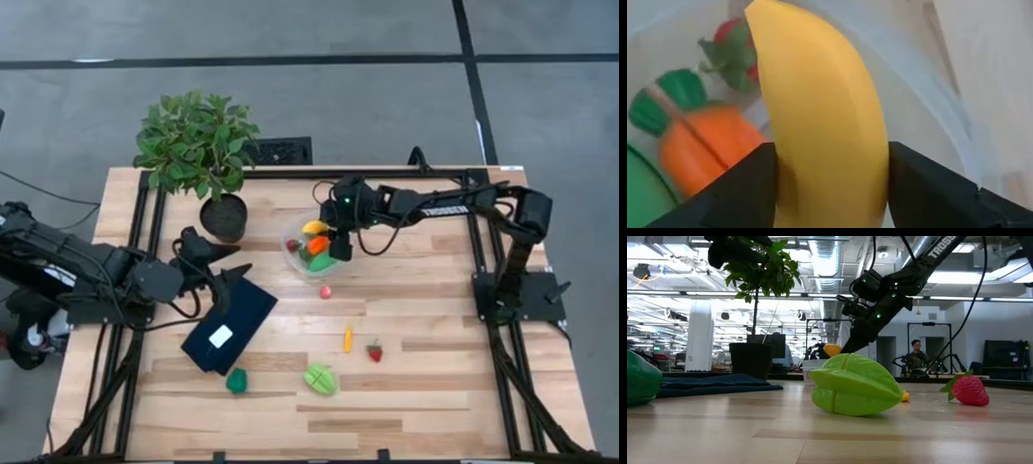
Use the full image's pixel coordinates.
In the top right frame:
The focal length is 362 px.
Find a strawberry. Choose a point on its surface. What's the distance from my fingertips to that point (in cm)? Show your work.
Where the fingertips would meet: at (831, 154), depth: about 10.9 cm
Strawberry: at (731, 48), depth: about 15.7 cm
Forward = object depth - fingertip depth = 15.7 - 10.9 = 4.8 cm
Right of the fingertips: about -3.9 cm
Down from the fingertips: about -3.8 cm
Straight-line distance = sqrt(forward^2 + right^2 + down^2) = sqrt(4.8^2 + (-3.9)^2 + (-3.8)^2) = 7.3 cm
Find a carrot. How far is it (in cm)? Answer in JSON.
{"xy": [713, 147], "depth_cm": 13.4}
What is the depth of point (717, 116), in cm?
14.1
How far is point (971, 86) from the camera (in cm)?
21.2
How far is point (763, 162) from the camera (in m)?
0.089
